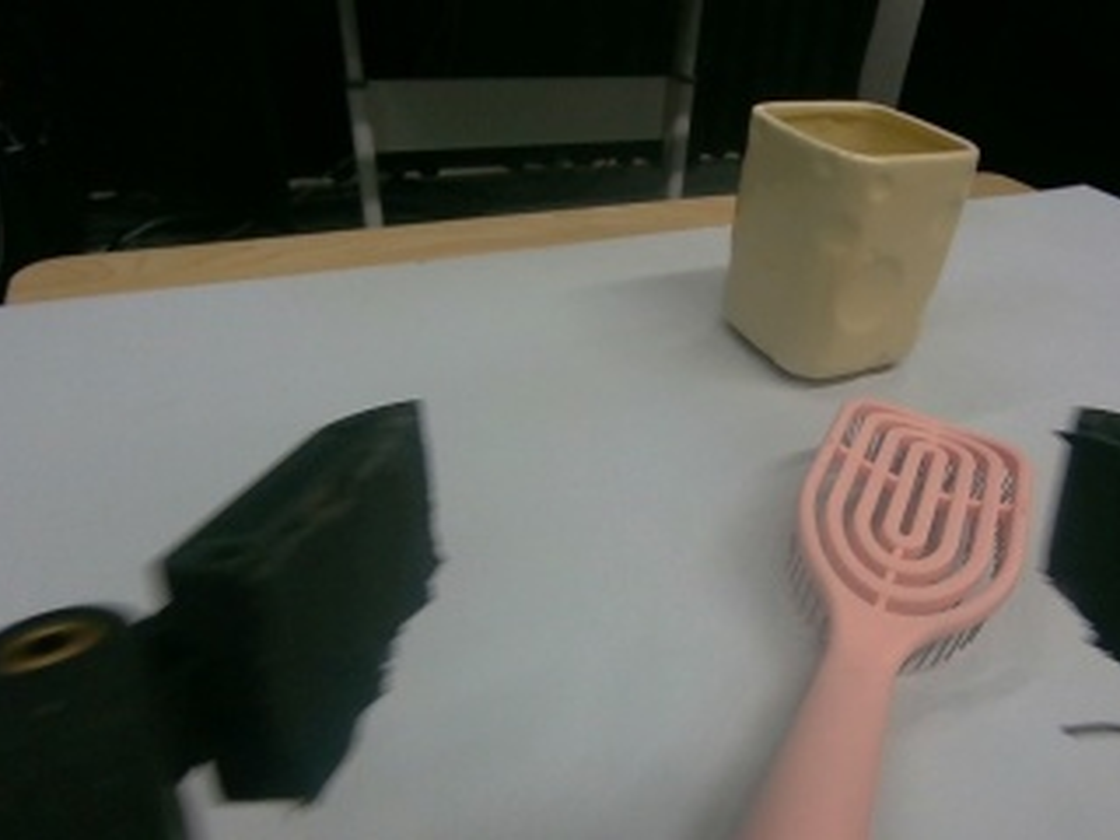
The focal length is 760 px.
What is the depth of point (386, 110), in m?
1.566
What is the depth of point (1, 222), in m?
1.116
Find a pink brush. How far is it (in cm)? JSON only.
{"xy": [911, 540], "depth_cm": 24.2}
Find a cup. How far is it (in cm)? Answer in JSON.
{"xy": [855, 180], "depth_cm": 30.3}
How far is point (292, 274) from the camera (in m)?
0.431
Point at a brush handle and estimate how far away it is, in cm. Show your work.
Pixel: (813, 806)
Opposite edges: (790, 737), (875, 777)
Span in the image = sqrt((875 - 790)^2 + (777 - 737)^2) = 94 px
Actual span: about 2.2 cm
Distance from the camera = focal length * actual span / span in the image = 760 * 2.2 / 94 = 17.8 cm
